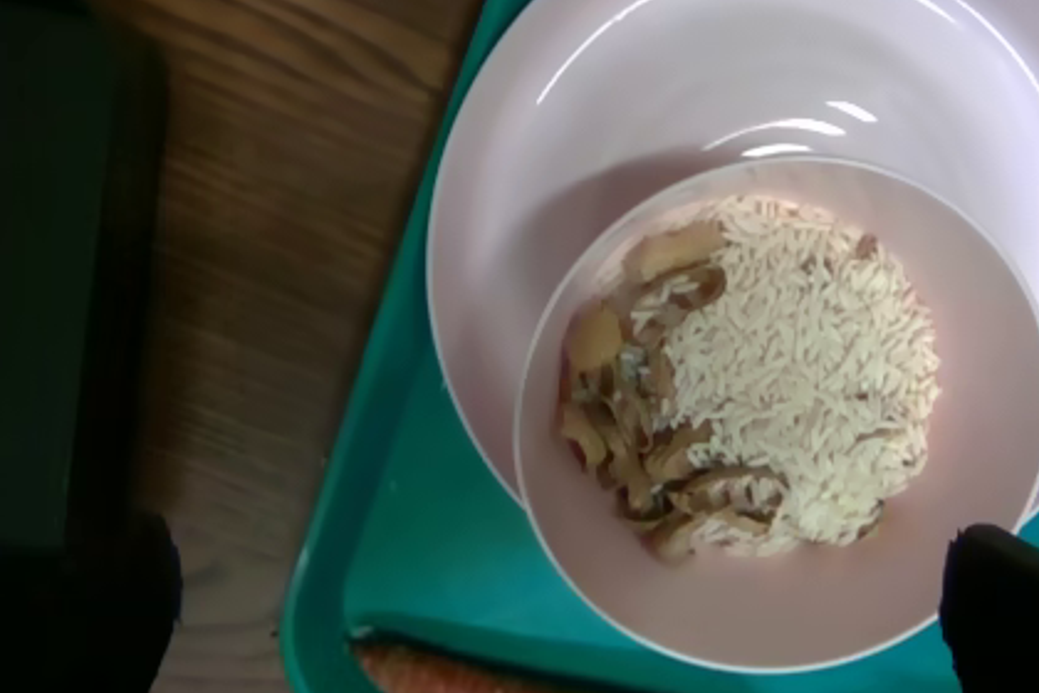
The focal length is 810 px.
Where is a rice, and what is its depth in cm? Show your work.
Position in the image: (805, 360)
Endpoints: (783, 549), (817, 210)
Size in pixels = √((817 − 783)² + (549 − 210)²) = 341 px
True size ≈ 8.9 cm
Distance from the camera = focal length × true size ÷ size in pixels = 810 × 8.9 ÷ 341 = 21.1 cm
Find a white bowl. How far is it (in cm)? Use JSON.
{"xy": [795, 612], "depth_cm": 20.0}
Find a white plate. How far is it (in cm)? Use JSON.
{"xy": [822, 18], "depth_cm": 20.4}
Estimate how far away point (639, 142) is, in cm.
21.0
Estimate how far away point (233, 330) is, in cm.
22.2
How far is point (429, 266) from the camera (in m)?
0.195
